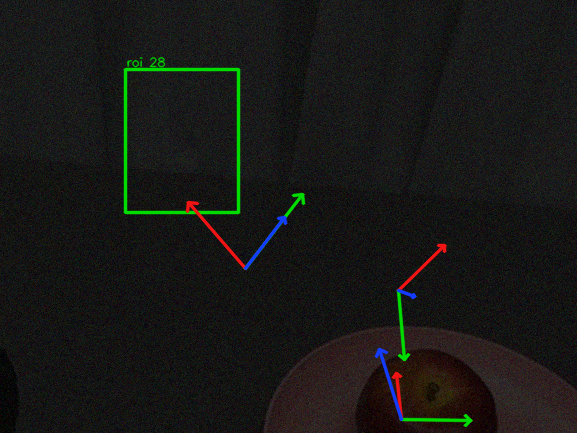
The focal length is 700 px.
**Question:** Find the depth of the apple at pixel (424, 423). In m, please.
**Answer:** 0.386 metres.

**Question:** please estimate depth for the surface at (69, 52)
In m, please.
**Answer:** 0.699 metres.

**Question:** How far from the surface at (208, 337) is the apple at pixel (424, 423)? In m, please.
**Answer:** 0.204 metres.

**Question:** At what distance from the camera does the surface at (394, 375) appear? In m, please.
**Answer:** 0.408 metres.

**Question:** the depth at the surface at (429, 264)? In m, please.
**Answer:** 0.655 metres.

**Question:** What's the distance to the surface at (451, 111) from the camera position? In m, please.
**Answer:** 0.713 metres.

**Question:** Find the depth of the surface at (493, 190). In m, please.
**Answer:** 0.771 metres.

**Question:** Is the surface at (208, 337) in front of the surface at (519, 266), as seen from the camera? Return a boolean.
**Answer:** True

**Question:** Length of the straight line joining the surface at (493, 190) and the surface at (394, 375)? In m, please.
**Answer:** 0.413 metres.

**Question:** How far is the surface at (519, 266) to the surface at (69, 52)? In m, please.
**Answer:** 0.485 metres.

